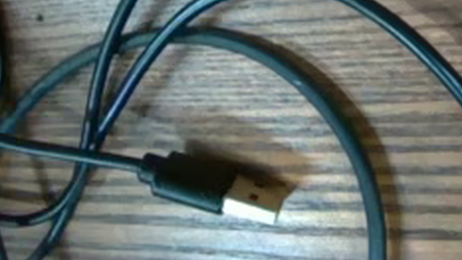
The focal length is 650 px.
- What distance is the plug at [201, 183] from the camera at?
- 15.0 cm.
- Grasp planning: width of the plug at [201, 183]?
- 1.2 cm.
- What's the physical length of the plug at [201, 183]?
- 3.4 cm.
